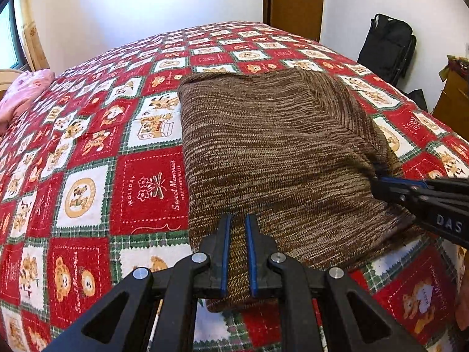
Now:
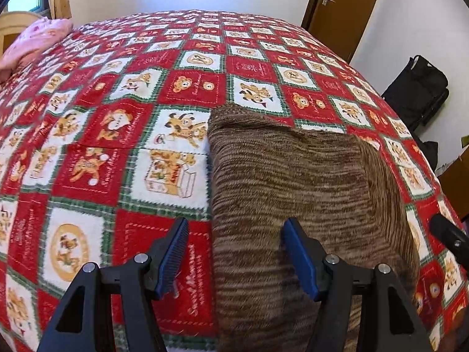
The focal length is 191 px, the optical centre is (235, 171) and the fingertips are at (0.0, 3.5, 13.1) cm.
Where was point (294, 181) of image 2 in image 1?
[240, 97]
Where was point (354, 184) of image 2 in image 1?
[297, 94]
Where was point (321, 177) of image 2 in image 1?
[265, 95]
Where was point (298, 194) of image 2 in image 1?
[244, 103]
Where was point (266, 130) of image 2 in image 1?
[217, 78]
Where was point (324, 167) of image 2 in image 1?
[267, 90]
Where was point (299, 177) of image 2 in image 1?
[245, 96]
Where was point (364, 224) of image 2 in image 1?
[313, 115]
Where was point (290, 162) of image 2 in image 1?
[236, 89]
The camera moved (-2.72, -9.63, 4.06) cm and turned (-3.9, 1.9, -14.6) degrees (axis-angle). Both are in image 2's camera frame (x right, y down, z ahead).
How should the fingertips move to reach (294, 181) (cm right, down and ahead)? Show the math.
Match in image 1: (240, 97)
Lens distortion: small
Without the rotation = (240, 97) rotated by (3.9, -1.9, 14.6) degrees = (254, 85)
Disparity in y = 85 - 181 = -96 px
Pixels from centre = 85 - 171 = -86 px
Depth = (focal length * move down - pixels from centre * move ahead) / disparity = (191 * (-9.63) - (-86) * 4.06) / (-96) = (-1839.33 - (-349.16)) / (-96) = -1490.17 / (-96) = 15.5 cm
Right of the camera ≈ 5.0 cm
Down from the camera ≈ 0.8 cm
Offset = (right, down, depth) - fingertips = (5.0, 0.8, 15.5) - (0.0, 3.5, 13.1) = (5.0, -2.7, 2.4) cm
Between the fingers? no
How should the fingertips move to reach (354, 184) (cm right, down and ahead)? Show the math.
Match in image 1: (297, 94)
Lens distortion: too large to triangulate
Depth ≈ 15.8 cm
Right of the camera ≈ 11.5 cm
Down from the camera ≈ 1.2 cm
Offset = (right, down, depth) - fingertips = (11.5, 1.2, 15.8) - (0.0, 3.5, 13.1) = (11.5, -2.3, 2.7) cm
Between the fingers? no
